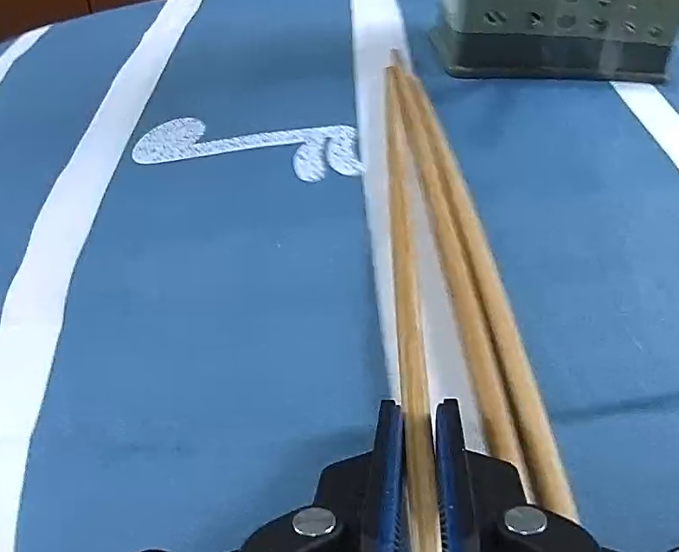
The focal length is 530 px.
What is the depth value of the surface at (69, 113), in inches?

9.8 in

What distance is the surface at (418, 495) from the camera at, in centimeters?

11.5 cm

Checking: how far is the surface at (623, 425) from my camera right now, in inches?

4.9 in

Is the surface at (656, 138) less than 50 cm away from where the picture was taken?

yes

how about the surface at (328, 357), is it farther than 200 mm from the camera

no

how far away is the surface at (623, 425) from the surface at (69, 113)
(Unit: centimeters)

28.2 cm

